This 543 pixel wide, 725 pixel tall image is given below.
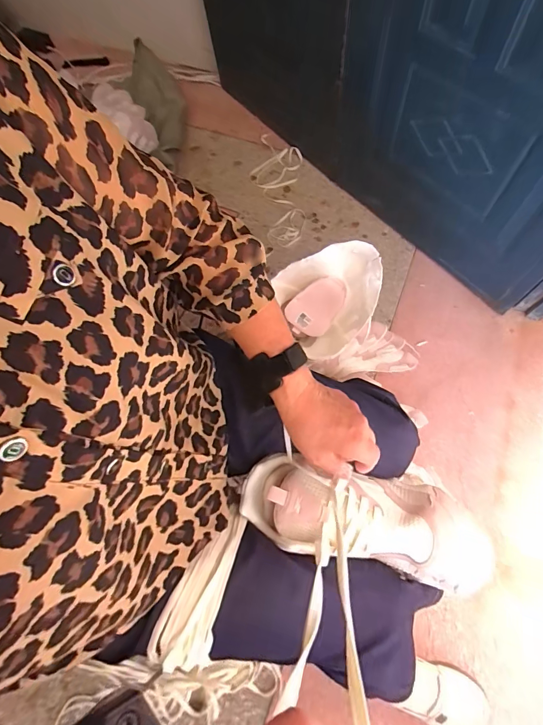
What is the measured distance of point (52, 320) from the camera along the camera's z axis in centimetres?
21.1

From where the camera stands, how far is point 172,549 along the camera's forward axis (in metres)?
0.403

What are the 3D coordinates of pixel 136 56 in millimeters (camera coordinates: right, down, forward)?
(-438, -1004, 1144)

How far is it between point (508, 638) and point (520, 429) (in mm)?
403

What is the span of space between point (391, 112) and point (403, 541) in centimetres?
84.5

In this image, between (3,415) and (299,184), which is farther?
(299,184)

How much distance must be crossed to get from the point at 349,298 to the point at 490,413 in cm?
52.3

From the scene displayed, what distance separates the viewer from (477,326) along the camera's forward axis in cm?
95.2

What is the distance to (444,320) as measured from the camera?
963mm

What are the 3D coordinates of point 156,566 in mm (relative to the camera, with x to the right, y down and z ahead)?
(-103, 183, 390)

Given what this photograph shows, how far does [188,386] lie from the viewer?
36.9 centimetres

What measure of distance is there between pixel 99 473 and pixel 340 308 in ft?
1.582

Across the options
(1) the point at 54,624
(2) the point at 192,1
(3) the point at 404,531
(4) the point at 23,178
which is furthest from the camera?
(2) the point at 192,1

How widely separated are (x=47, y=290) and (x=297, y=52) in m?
1.121

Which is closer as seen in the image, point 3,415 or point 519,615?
point 3,415

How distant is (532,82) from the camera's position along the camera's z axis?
0.518 metres

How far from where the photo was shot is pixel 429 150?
2.468ft

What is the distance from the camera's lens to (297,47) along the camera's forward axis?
931 mm

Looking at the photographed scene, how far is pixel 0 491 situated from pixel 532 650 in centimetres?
94.9

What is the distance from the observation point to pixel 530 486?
2.777ft

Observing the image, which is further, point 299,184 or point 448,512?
point 299,184

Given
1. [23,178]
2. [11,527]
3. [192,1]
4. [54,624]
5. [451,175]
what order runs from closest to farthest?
[23,178] → [11,527] → [54,624] → [451,175] → [192,1]

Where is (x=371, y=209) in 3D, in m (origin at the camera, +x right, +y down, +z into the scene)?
(0.301, -0.459, 1.055)
